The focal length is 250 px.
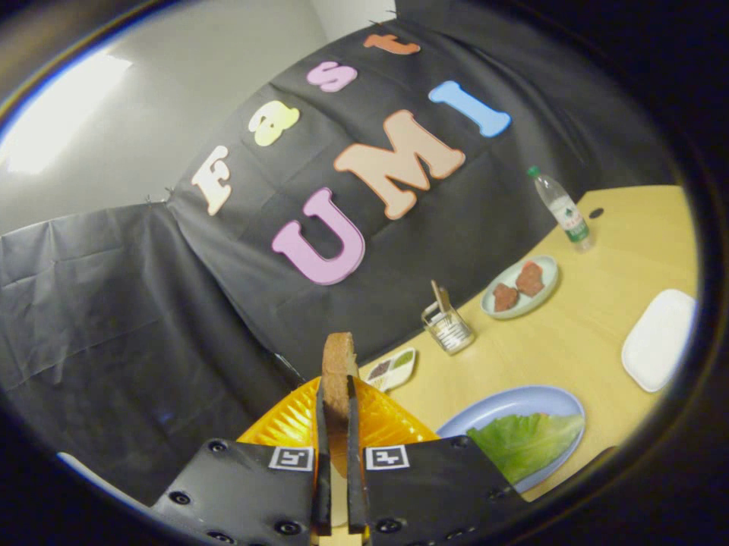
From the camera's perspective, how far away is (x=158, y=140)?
0.933 meters

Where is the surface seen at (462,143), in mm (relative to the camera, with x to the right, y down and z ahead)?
(348, -509, 699)

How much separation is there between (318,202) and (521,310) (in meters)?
0.738

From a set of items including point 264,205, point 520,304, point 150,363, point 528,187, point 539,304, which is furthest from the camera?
point 264,205

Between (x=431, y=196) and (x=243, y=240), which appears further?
(x=243, y=240)

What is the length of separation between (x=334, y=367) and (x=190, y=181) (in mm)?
1346

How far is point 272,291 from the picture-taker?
93.3 cm

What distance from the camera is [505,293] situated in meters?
0.526

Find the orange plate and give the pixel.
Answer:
(288, 425)

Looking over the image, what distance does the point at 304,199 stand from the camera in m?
0.857

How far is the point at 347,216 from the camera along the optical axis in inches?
32.93

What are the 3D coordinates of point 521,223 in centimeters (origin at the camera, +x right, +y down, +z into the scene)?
(53.1, -19.5, 70.5)

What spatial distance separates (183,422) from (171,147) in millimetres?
1621

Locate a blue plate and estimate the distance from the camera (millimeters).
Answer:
(532, 398), 213 millimeters

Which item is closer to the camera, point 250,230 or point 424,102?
point 424,102

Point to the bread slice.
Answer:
(339, 371)

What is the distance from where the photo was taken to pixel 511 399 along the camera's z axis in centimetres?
23.8

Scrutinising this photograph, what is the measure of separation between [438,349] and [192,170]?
1.396 metres

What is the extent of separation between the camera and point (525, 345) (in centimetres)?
34.7

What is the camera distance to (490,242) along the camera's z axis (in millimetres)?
745
